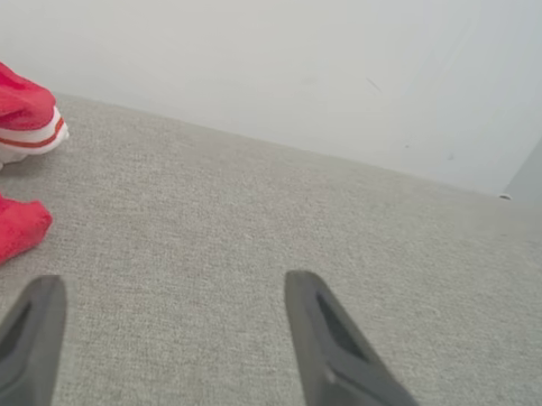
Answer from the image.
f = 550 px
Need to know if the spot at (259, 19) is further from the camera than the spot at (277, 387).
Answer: Yes.
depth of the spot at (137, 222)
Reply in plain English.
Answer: Maybe 11.5 in.
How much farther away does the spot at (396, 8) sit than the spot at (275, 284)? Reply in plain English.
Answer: 14.1 in more distance.
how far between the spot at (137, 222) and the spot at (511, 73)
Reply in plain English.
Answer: approx 23.5 in
